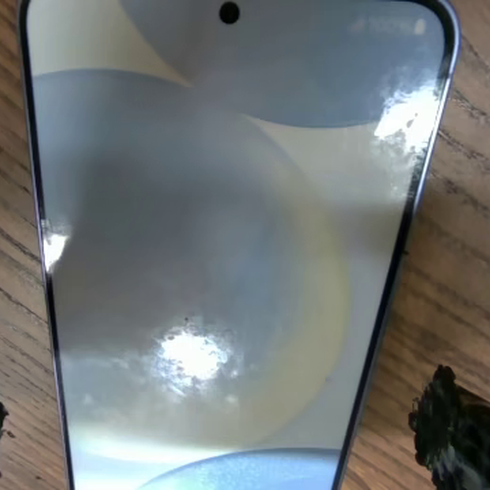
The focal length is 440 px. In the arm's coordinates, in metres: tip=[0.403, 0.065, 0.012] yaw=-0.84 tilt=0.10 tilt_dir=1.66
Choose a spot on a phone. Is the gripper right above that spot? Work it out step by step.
Phone: pixel (230, 245)
Going straight down, the gripper lands at: (217, 373)
Offset right in the picture: about 0.002 m
Offset up in the picture: about 0.033 m
Picture right, in the arm's axes = (cos(yaw), sin(yaw)) = (cos(-0.84), sin(-0.84)) = (0.667, -0.745)
Picture up, in the arm's axes = (-sin(yaw), cos(yaw)) = (0.745, 0.667)
Move = offset right * picture right + offset up * picture up = 0.002 * (0.667, -0.745) + 0.033 * (0.745, 0.667) = (0.026, 0.021) m
Goal = tip + move = (0.403, 0.065) + (0.026, 0.021) = (0.429, 0.086) m
Length of the move = sqrt(0.026^2 + 0.021^2) = 0.033 m
Lined up (within 0.02 m)? 0.033 >= 0.02, so no
